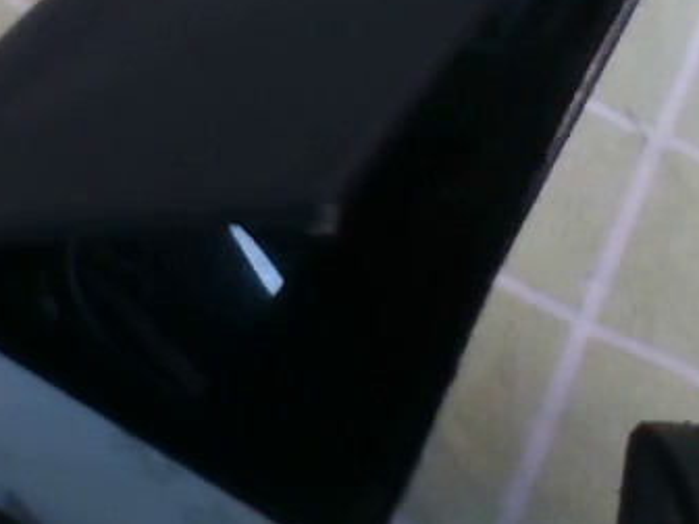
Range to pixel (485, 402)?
18.4 cm
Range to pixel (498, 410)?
18.4 cm
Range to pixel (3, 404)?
12.8 cm
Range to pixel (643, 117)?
23.2 cm
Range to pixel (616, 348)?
19.8 cm
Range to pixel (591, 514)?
17.7 cm
